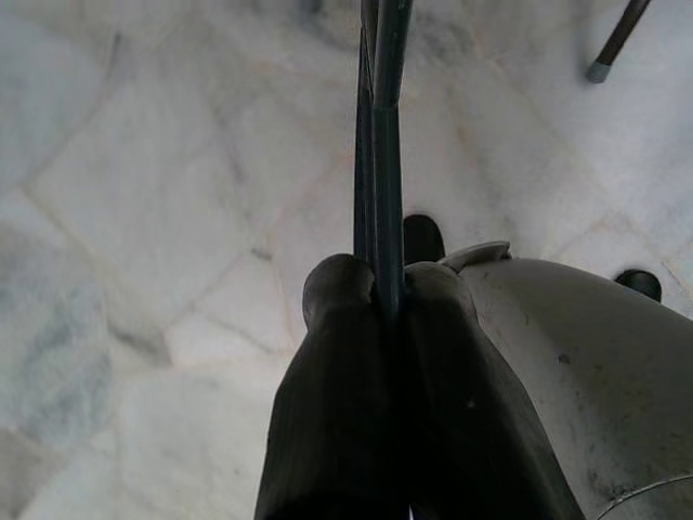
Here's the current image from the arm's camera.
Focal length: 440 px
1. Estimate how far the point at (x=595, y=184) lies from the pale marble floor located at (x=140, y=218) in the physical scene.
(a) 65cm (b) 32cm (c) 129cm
a
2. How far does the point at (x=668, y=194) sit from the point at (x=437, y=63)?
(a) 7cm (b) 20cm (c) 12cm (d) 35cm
d
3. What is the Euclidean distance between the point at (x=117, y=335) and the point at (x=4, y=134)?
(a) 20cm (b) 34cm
b
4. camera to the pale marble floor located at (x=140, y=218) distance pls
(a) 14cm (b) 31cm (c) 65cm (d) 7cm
c
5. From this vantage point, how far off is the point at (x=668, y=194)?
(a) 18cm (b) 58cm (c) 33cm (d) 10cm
b
